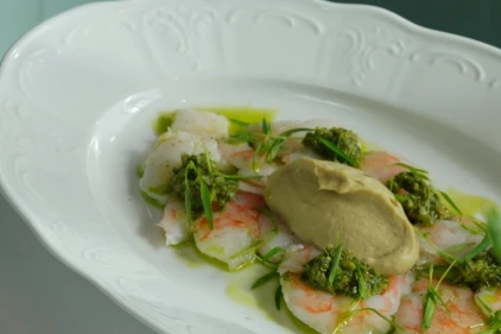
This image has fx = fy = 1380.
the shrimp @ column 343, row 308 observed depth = 53.1 cm
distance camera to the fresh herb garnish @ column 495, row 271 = 55.7 cm
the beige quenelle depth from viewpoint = 56.2 cm
